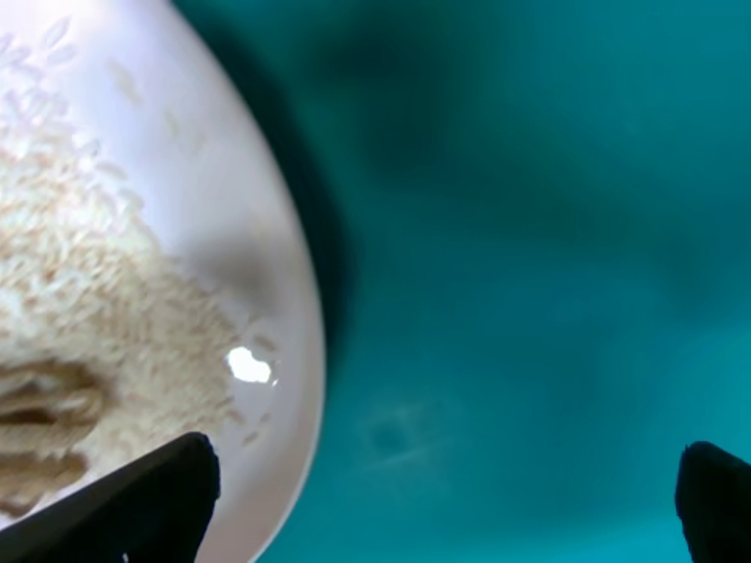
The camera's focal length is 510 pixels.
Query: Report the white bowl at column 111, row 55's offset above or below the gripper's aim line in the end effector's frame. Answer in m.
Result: Up 0.069 m.
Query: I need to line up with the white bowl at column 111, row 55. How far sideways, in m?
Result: Left 0.067 m.
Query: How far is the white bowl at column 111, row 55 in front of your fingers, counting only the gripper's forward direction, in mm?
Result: Roughly 41 mm.
